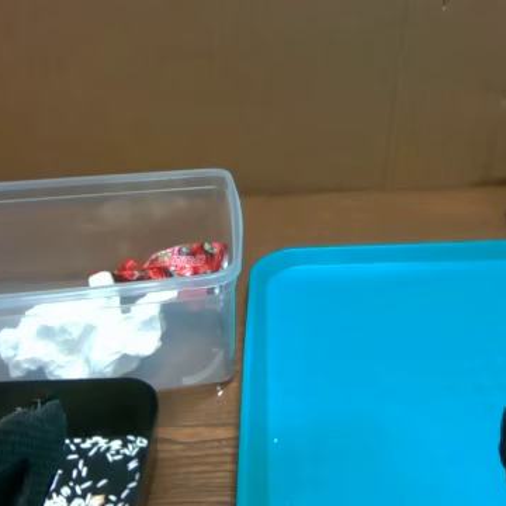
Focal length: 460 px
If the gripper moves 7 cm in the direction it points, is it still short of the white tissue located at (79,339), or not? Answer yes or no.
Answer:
yes
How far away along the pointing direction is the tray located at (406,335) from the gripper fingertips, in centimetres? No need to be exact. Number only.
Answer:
23
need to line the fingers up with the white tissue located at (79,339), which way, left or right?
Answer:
left
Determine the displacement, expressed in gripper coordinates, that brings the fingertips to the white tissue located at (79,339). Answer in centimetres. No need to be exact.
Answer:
13 to the left, 10 down and 16 forward
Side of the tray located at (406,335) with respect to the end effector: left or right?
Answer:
right
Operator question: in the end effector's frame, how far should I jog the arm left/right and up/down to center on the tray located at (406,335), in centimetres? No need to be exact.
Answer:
10 to the right and 15 down
